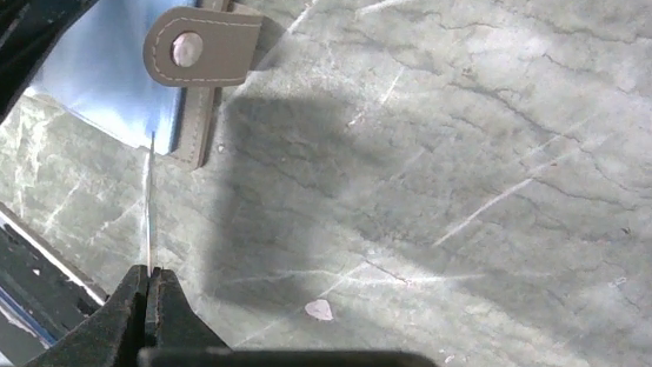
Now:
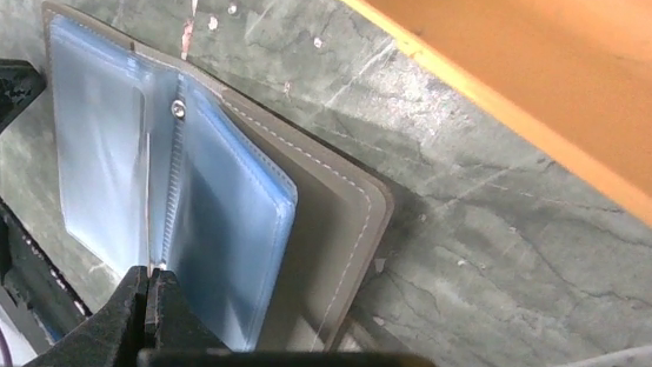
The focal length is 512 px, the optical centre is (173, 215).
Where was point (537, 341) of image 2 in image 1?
out of view
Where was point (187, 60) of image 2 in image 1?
out of view
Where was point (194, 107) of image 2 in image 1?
out of view
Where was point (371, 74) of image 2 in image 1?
out of view
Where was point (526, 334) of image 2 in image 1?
out of view
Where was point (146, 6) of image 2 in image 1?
out of view
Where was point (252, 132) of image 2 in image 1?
out of view
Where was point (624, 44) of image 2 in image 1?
out of view
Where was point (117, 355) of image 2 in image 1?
on the gripper
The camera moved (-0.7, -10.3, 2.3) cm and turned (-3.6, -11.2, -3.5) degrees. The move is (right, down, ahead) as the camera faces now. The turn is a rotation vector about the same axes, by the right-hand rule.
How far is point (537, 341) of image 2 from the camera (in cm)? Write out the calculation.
In image 1: out of view, so can't triangulate
Depth by eye ≈ 10.9 cm
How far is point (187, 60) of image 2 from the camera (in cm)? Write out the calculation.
In image 1: out of view, so can't triangulate
Depth by eye ≈ 16.1 cm
